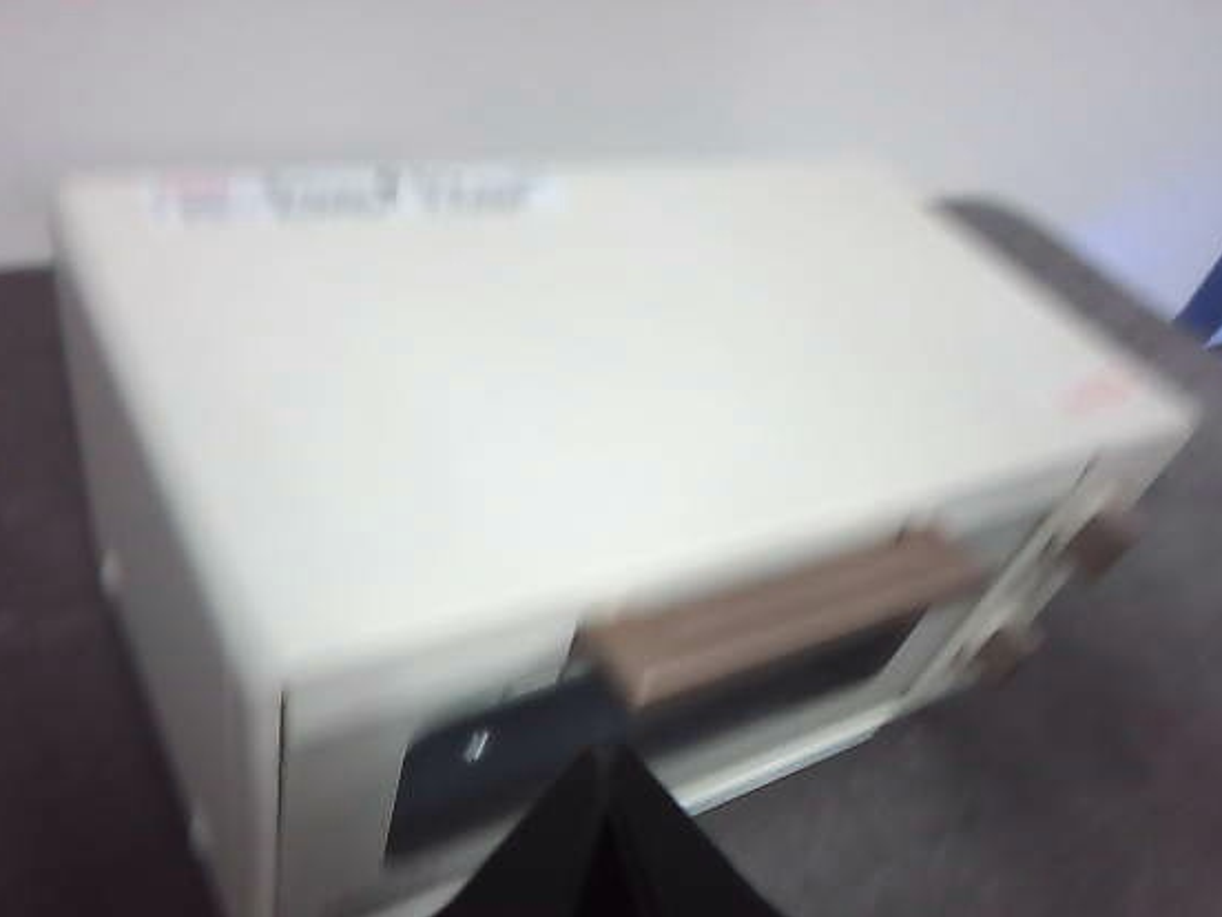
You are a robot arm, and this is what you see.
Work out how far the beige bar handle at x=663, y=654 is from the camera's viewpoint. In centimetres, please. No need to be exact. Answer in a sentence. Looking through the camera, the beige bar handle at x=663, y=654 is about 25 cm away.
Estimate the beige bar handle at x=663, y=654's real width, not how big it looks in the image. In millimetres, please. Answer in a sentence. From the image, the width of the beige bar handle at x=663, y=654 is estimated at 23 mm.
